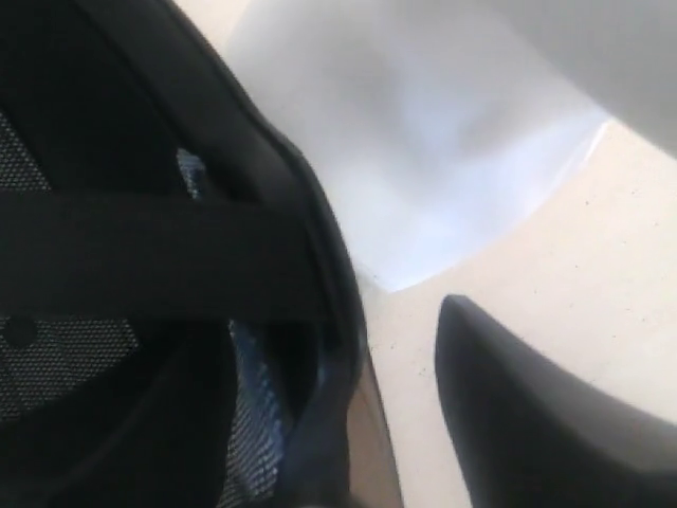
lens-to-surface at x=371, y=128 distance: 24 cm
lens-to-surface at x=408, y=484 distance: 24 cm
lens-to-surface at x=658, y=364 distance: 27 cm
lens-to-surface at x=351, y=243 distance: 26 cm
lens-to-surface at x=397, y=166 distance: 25 cm
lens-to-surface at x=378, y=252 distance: 26 cm
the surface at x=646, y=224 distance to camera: 28 cm
